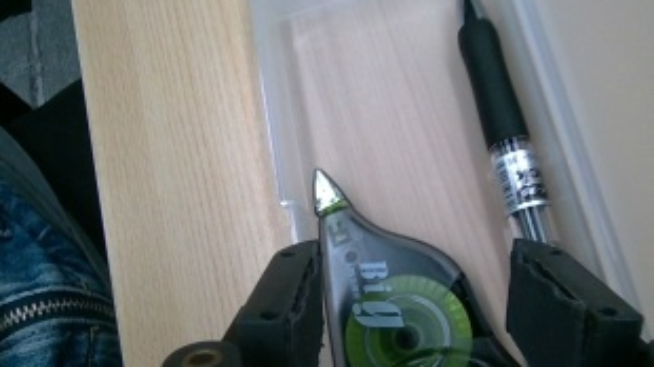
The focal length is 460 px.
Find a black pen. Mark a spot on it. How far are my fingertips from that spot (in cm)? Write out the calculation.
Where the fingertips would meet: at (413, 269), depth ≈ 11.2 cm
Black pen: at (515, 163), depth ≈ 12.4 cm
Ahead = object depth − fingertip depth = 12.4 − 11.2 = 1.2 cm
Right of the fingertips ≈ 2.9 cm
Down from the fingertips ≈ -2.8 cm
Total distance = √(ahead² + right² + down²) = √(1.2² + 2.9² + (-2.8)²) = 4.2 cm
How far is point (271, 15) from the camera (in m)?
0.155
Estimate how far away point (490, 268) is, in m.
0.124
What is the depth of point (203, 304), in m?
0.138
